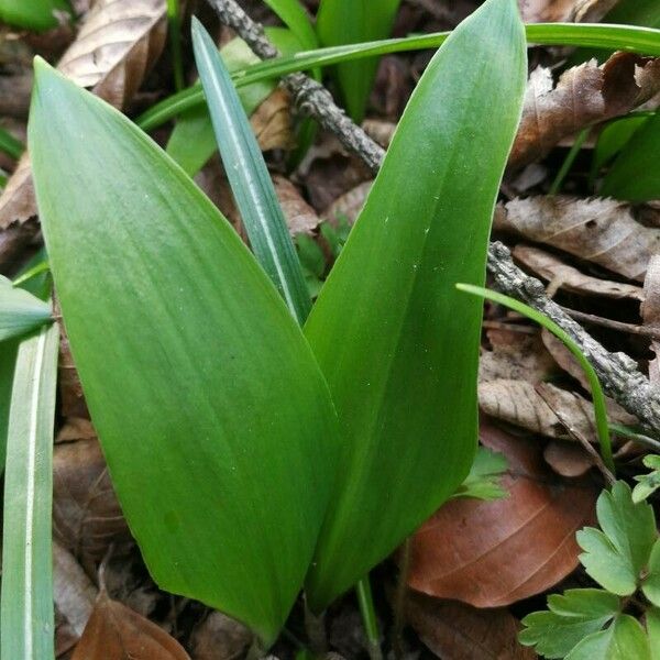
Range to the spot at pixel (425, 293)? 24.6 cm
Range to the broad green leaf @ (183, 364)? 23.8 cm
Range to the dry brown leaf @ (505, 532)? 29.8 cm
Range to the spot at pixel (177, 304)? 23.7 cm
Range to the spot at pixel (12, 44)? 42.8 cm
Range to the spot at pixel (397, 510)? 26.6 cm
